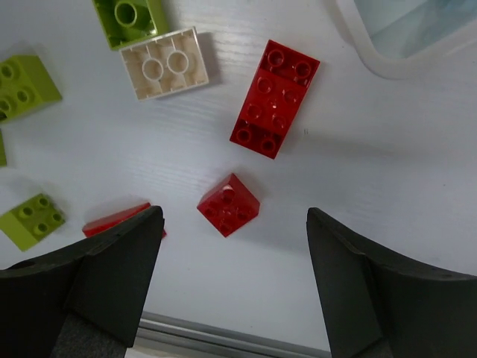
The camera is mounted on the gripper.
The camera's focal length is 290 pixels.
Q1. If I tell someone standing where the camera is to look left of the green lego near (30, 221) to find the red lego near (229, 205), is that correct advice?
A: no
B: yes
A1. A

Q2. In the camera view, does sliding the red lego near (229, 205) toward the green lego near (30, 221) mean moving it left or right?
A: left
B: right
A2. A

